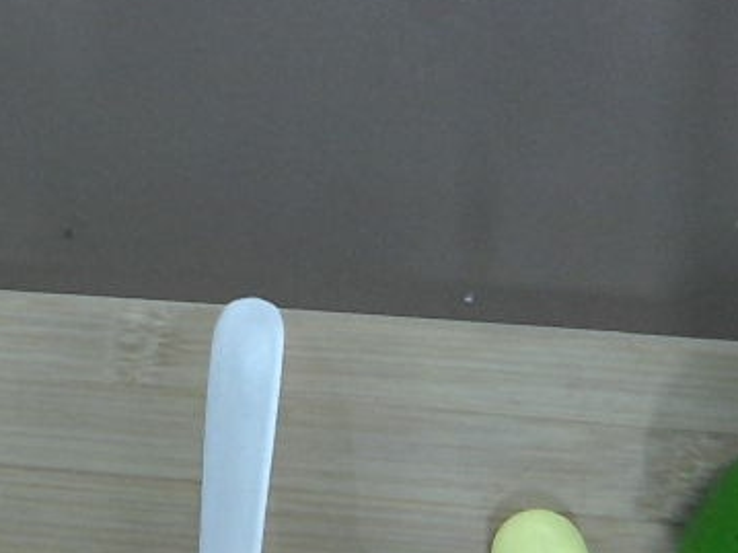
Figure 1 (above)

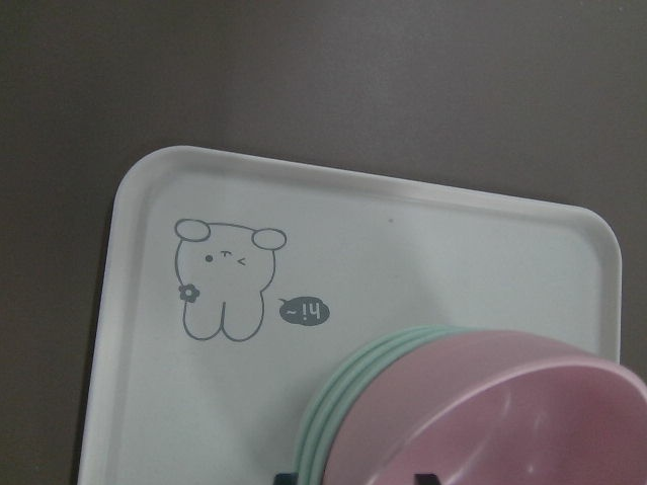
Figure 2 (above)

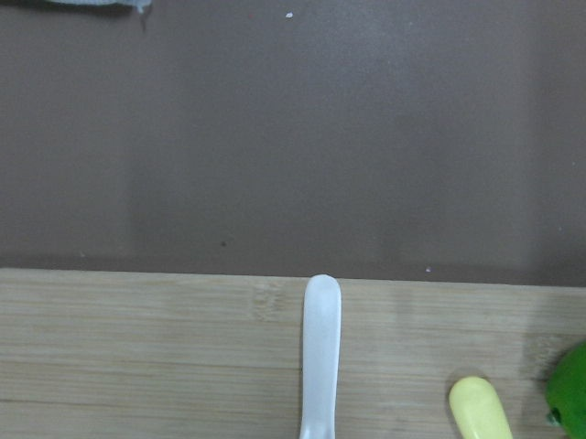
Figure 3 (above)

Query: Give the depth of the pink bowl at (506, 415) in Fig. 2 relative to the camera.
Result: 21.6 cm or so.
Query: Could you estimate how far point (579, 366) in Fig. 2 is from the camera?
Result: That's 18.7 cm.
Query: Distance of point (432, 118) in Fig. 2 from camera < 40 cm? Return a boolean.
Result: True
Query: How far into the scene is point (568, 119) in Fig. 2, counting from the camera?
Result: The depth is 32.1 cm.
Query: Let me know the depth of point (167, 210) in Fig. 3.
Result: Approximately 22.2 cm.
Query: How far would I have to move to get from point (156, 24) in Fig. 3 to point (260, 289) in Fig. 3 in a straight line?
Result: Approximately 14.8 cm.
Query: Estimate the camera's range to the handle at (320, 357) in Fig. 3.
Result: It's roughly 18.7 cm from the lens.
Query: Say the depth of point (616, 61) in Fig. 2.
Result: Point (616, 61) in Fig. 2 sits about 33.6 cm away.
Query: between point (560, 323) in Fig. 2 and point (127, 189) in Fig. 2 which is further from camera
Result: Point (560, 323) in Fig. 2 is more distant.
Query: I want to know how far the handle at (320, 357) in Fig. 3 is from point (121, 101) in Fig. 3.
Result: They're about 16.4 cm apart.
